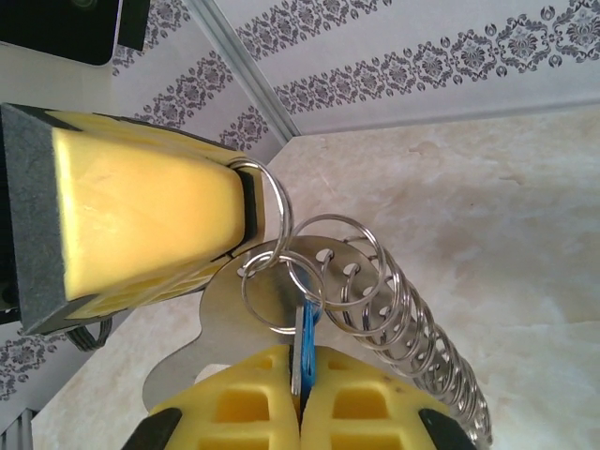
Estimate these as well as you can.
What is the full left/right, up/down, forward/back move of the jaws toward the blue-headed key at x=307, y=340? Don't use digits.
right: one millimetre, up: fifteen millimetres, back: six millimetres

